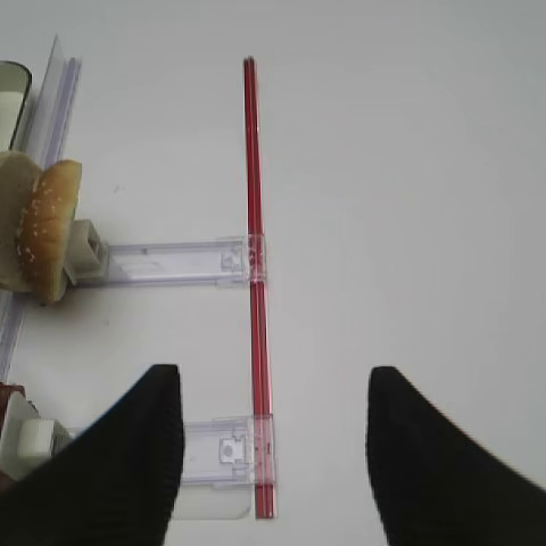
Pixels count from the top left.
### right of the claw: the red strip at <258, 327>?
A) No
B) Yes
A

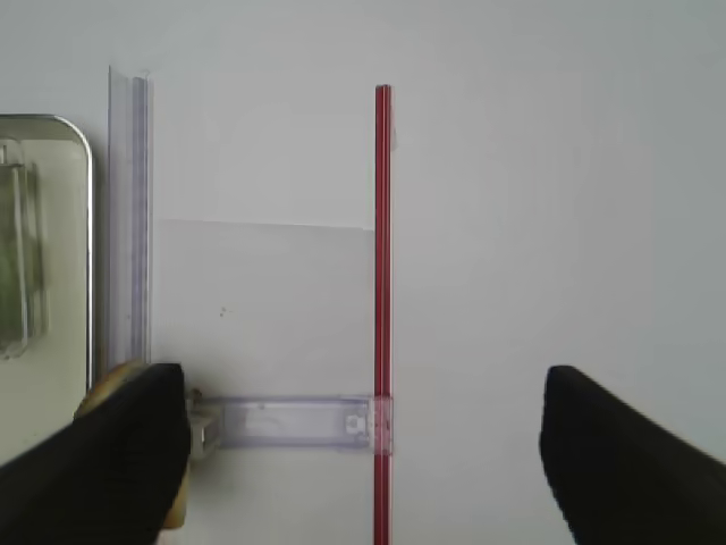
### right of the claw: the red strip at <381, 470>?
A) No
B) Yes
B

